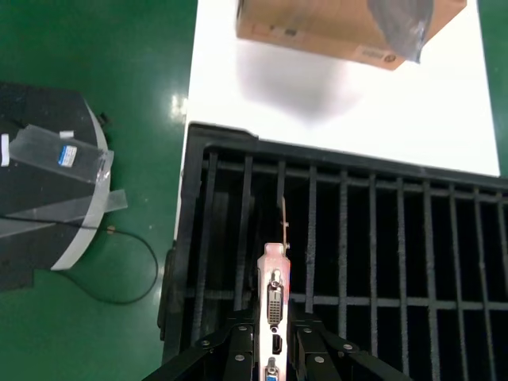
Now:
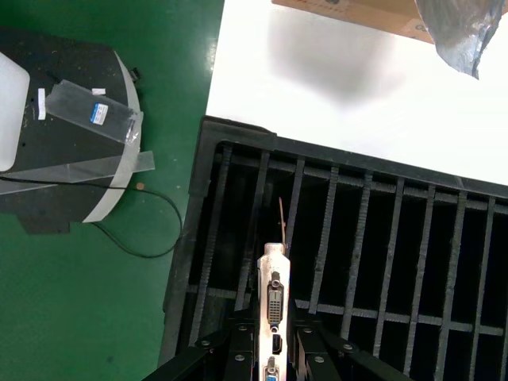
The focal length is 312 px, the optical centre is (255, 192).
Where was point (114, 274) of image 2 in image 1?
[86, 327]
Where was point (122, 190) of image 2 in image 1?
[94, 230]
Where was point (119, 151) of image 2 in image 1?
[89, 191]
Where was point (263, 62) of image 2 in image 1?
[234, 87]
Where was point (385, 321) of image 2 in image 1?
[378, 307]
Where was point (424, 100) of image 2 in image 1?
[378, 113]
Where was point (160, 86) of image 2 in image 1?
[128, 129]
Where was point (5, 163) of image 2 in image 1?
out of view
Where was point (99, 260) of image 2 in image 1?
[68, 314]
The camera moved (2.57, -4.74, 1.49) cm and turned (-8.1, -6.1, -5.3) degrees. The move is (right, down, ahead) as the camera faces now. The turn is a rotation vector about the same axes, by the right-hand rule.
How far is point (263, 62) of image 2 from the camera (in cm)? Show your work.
Match in image 1: (234, 87)
Lens distortion: small
Without the rotation = (234, 87) rotated by (8.1, 6.1, 5.3) degrees = (280, 35)
Parallax in y = 35 − 62 = -27 px
Pixels from centre = 35 − 192 = -157 px
Depth = (focal length × move down − pixels from centre × move ahead) ÷ parallax = (312 × (-4.74) − (-157) × 1.49) ÷ (-27) = (-1478.88 − (-233.93)) ÷ (-27) = -1244.95 ÷ (-27) = 46.1 cm
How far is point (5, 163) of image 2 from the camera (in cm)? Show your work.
Match in image 1: out of view, so can't triangulate
Depth by eye ≈ 78.9 cm
